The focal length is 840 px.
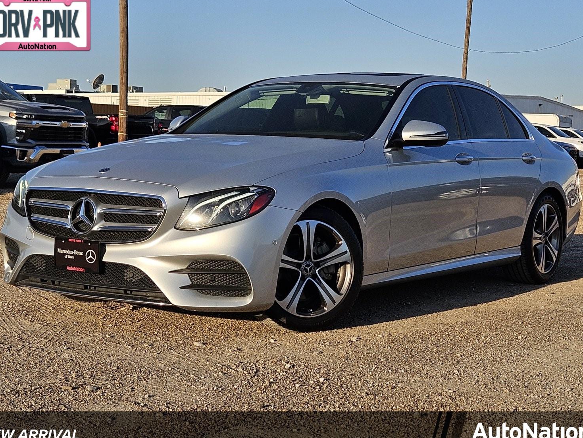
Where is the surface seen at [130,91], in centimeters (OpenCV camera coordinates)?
(-1132, -894, 5880)

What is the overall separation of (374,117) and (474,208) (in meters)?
1.05

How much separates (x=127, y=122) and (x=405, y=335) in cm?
2035

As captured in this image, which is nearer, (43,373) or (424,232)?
(43,373)

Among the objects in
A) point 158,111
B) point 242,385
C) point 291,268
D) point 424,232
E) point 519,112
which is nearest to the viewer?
point 242,385

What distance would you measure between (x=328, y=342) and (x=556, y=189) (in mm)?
3266

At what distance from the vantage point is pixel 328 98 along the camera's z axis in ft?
19.4

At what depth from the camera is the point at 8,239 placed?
504cm

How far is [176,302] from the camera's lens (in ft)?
14.6

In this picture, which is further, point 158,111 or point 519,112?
point 158,111

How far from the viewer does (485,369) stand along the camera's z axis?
4335mm

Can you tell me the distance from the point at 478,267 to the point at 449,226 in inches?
25.3

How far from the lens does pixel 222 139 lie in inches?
218

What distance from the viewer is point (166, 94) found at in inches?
2114

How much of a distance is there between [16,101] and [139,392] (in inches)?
453

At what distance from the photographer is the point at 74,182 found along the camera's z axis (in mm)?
4745

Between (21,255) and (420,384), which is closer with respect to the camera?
(420,384)

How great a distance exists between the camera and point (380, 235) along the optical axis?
205 inches

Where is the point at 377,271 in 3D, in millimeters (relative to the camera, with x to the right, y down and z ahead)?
(542, 328, 5274)

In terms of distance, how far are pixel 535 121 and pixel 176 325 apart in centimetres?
5728

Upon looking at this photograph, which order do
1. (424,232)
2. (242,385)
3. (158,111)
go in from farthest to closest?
(158,111) > (424,232) > (242,385)

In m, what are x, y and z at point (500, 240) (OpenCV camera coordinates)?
(1.60, 0.16, 6.44)

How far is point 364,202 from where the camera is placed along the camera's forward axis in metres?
5.07
